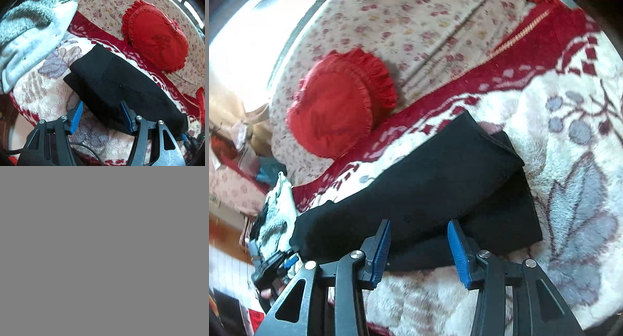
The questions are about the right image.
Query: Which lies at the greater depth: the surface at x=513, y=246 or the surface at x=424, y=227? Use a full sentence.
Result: Looking at the surface at x=513, y=246 and the surface at x=424, y=227, the one further back is the surface at x=424, y=227.
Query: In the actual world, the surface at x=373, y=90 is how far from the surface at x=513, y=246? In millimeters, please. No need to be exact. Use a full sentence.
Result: The Euclidean distance from the surface at x=373, y=90 to the surface at x=513, y=246 measures 417 millimeters.
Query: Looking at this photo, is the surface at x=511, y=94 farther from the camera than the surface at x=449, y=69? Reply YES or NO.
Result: NO
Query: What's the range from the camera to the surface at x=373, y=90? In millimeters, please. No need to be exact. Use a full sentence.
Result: From the lens, the surface at x=373, y=90 is about 346 millimeters away.
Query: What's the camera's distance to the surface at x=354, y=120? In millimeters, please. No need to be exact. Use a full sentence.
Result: In this image, the depth of the surface at x=354, y=120 is roughly 390 millimeters.
